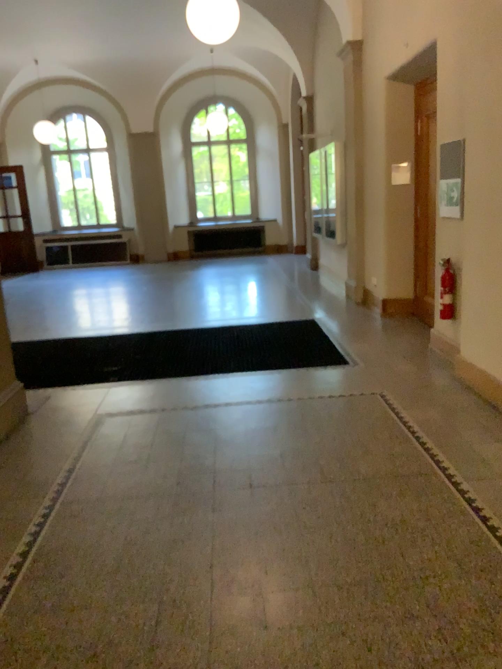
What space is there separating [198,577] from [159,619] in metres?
0.25

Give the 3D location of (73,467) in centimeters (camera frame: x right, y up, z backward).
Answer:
(-104, -83, -332)

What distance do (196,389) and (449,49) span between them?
3.10 meters

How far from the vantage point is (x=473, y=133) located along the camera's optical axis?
3.77 metres

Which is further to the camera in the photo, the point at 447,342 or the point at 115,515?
the point at 447,342

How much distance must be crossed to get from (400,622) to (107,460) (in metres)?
1.99

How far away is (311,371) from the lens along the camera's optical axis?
4.78 metres

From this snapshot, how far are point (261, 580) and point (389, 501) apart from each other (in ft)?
2.72

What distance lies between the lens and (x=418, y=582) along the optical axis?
2178mm

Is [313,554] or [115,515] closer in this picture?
[313,554]

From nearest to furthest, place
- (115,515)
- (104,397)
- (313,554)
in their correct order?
1. (313,554)
2. (115,515)
3. (104,397)

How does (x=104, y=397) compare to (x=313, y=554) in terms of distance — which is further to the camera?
(x=104, y=397)

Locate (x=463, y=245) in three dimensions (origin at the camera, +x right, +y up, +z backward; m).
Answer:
(1.56, 0.60, -4.13)

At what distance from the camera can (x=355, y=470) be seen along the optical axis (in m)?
3.08

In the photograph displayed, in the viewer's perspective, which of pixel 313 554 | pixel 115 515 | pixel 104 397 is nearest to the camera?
pixel 313 554

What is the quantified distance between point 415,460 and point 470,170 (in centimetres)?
204

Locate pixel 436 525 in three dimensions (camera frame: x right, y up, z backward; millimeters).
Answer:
(844, -896, -2545)

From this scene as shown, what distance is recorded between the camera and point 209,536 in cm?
257

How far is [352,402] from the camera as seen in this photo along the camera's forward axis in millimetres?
4043

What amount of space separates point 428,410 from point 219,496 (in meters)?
1.68

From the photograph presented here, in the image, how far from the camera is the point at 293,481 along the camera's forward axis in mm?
3010

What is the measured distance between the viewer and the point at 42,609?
2.16m

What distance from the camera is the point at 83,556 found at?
2.46 metres
